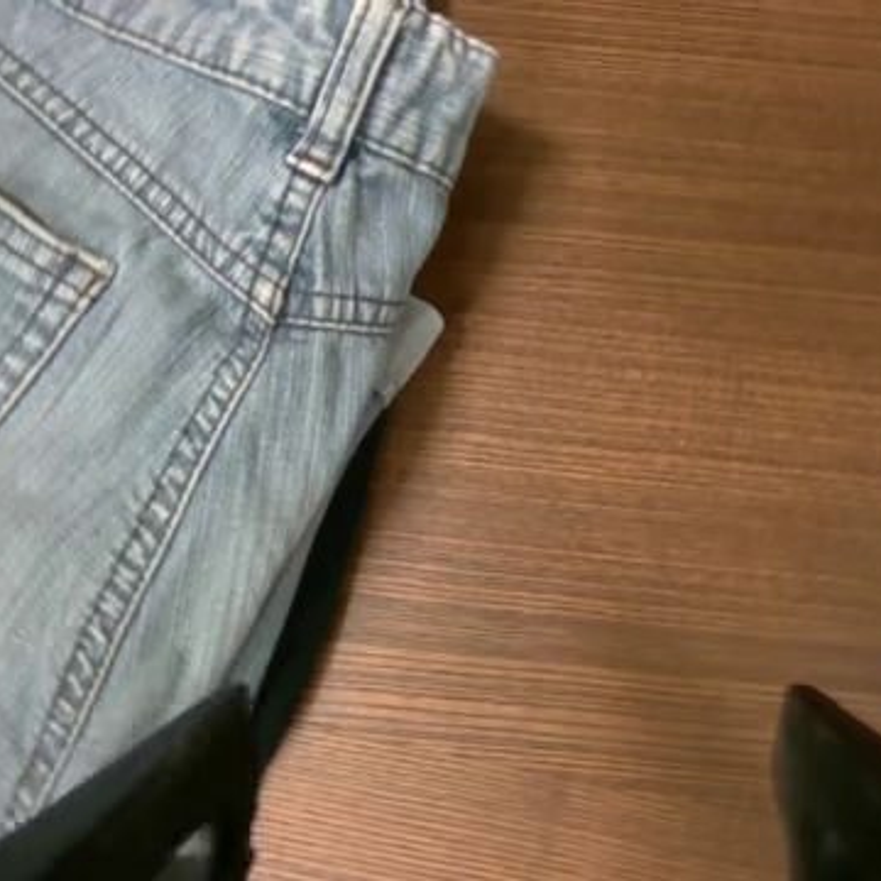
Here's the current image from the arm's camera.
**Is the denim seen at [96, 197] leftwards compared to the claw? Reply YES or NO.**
YES

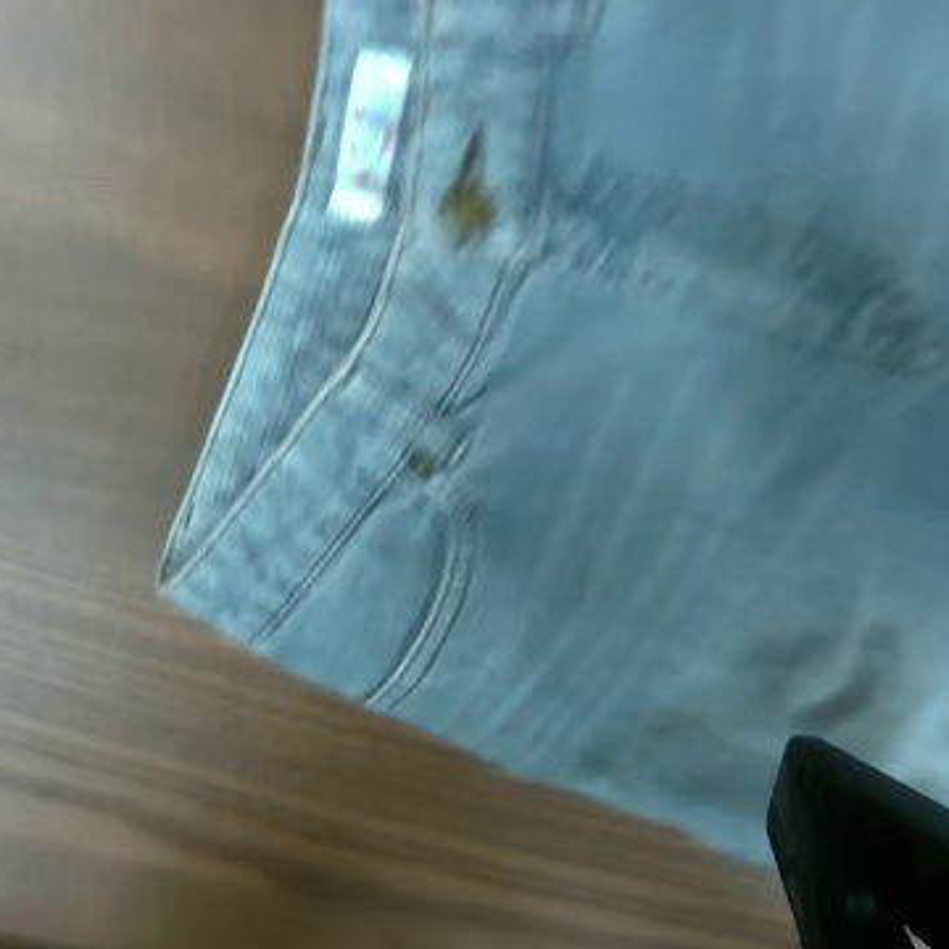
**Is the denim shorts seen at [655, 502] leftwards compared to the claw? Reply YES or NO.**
NO

